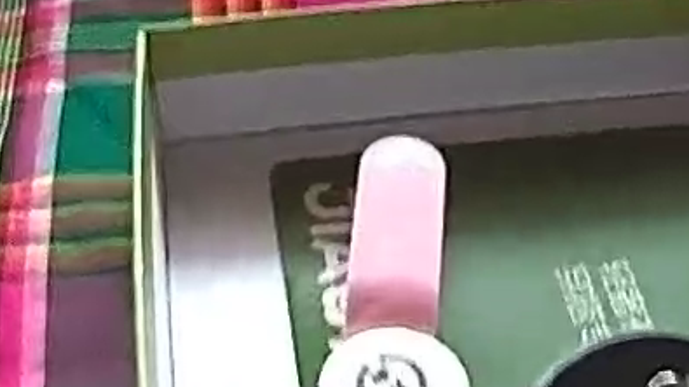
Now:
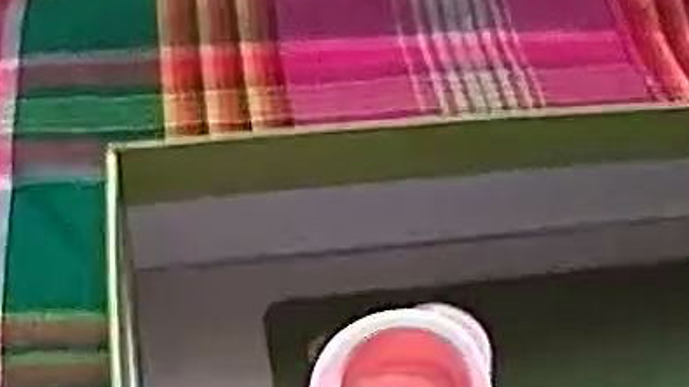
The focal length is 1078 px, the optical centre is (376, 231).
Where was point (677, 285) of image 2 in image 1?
[627, 147]
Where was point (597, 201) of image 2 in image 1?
[553, 78]
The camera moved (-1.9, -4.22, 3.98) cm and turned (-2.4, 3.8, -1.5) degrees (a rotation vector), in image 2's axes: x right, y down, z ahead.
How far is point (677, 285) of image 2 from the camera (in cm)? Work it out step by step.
In image 1: (627, 147)
Lens distortion: too large to triangulate
Depth by eye ~ 22.6 cm
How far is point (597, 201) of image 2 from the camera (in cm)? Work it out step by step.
In image 1: (553, 78)
Lens distortion: small
Corrected for the turn = (553, 78) rotated by (2.4, -3.8, 1.5) degrees = (486, 37)
Shift in y = 37 - 201 = -164 px
Pixels from centre = 37 - 231 = -194 px
Depth = (focal length * move down - pixels from centre * move ahead) / shift = (1078 * (-4.22) - (-194) * 3.98) / (-164) = (-4549.16 - (-772.12)) / (-164) = -3777.04 / (-164) = 23.0 cm
